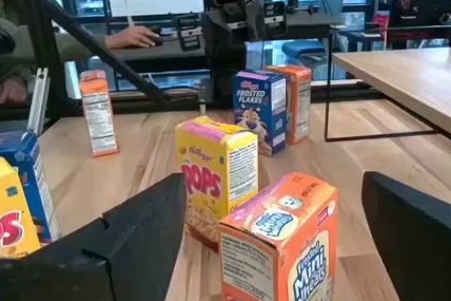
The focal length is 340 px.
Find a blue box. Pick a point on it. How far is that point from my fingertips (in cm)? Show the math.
Where the fingertips would meet: at (278, 185), depth ≈ 10.9 cm
Blue box: at (258, 86), depth ≈ 49.9 cm
Forward = object depth − fingertip depth = 49.9 − 10.9 = 39.0 cm
Right of the fingertips ≈ 0.9 cm
Down from the fingertips ≈ -7.9 cm
Straight-line distance = √(forward² + right² + down²) = √(39.0² + 0.9² + (-7.9)²) = 39.8 cm
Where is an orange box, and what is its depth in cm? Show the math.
Position in the image: (97, 106)
Opposite edges: (91, 71), (105, 154)
Size in the image = √((105 − 91)² + (154 − 71)²) = 84 px
Real size ≈ 13.4 cm
Depth = focal length × real size ÷ size in the image = 340 × 13.4 ÷ 84 = 54.2 cm
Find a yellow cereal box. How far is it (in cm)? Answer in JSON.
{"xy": [216, 146], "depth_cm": 29.6}
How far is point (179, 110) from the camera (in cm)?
75.4
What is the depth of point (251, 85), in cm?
50.6
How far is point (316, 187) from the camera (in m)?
0.216
